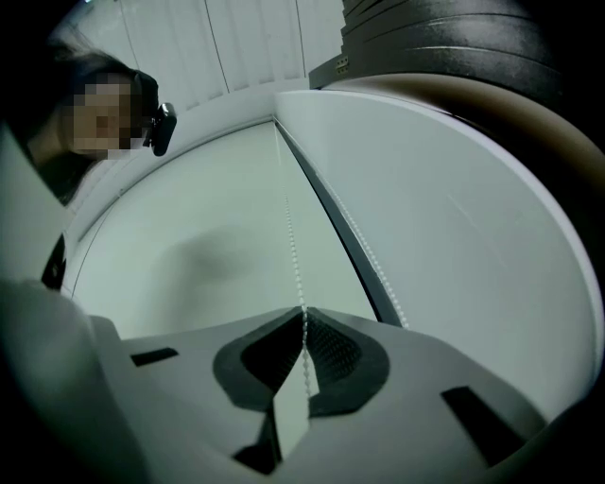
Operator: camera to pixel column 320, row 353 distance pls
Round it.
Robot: 3 in
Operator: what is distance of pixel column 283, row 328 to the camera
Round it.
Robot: 3 in
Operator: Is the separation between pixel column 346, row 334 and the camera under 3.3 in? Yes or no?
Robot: yes
